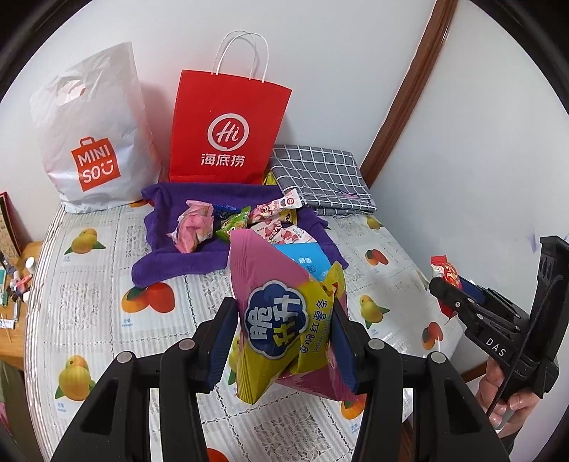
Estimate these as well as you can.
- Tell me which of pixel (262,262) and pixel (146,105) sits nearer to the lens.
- Pixel (262,262).
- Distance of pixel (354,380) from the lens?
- 6.4 cm.
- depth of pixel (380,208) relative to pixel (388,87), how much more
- 25.9 cm.
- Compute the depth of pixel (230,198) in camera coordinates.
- 47.4 cm.
